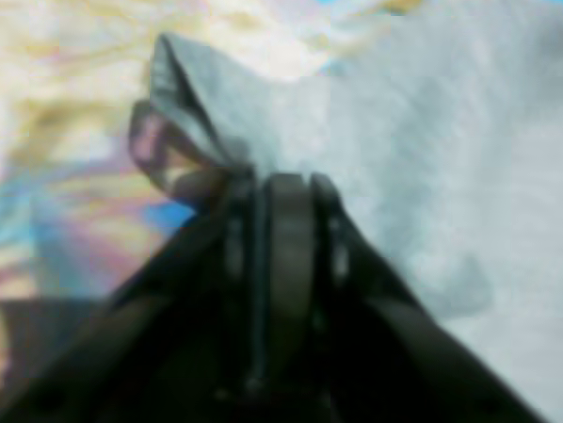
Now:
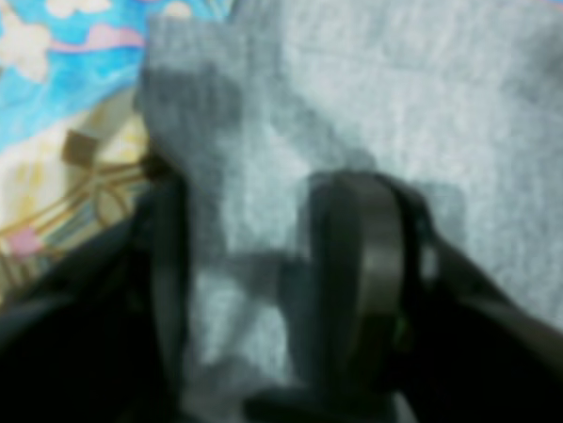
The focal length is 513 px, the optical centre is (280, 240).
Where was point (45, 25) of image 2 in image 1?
out of view
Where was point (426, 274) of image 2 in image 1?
on the gripper
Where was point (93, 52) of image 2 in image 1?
out of view
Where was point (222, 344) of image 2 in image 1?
out of view
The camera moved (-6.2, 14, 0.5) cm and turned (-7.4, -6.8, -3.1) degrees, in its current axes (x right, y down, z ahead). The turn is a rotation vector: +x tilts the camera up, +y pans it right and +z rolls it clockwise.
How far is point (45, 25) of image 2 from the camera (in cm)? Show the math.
Match in image 1: out of view, so can't triangulate
Estimated depth ≈ 12.3 cm
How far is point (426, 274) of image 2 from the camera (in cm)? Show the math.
Match in image 1: it moves with the camera, so can't triangulate
Estimated depth ≈ 8.8 cm
